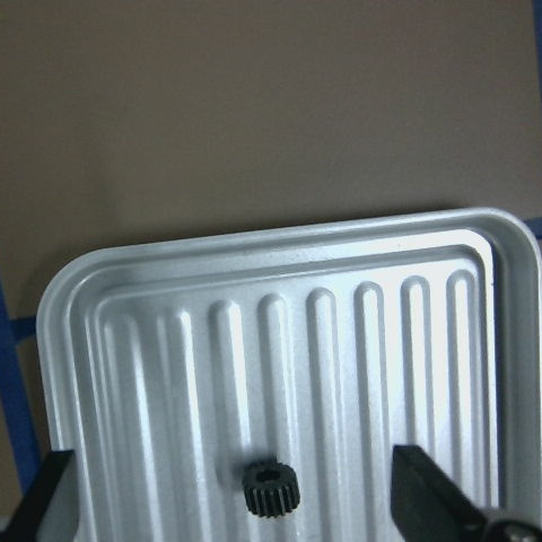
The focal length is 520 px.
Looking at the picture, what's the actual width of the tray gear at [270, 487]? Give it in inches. I'd say 0.8 inches.
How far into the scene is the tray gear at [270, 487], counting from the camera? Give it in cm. Somewhere near 19.7 centimeters.
